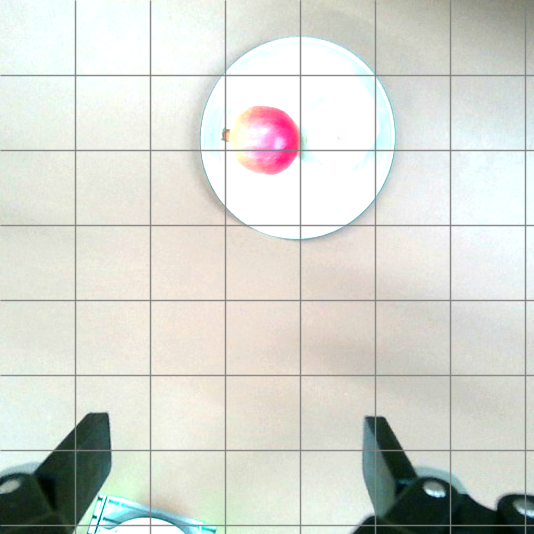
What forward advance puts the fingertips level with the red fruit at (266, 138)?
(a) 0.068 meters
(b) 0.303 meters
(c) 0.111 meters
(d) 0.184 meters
b
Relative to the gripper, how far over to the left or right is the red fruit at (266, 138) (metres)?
right by 0.011 meters
